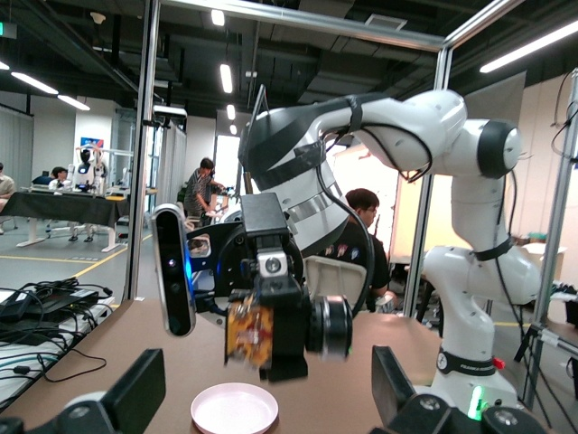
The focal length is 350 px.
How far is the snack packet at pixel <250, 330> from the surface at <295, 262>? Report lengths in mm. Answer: Straight line: 71 mm.
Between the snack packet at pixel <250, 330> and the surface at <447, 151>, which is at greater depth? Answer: The surface at <447, 151> lies farther out.
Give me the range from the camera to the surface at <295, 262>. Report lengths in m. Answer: Approximately 0.293 m.
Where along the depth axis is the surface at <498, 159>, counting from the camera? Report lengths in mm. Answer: 604 mm or so.
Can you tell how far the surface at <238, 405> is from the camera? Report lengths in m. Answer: 0.779 m from the camera.
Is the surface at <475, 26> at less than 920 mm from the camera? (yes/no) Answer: No
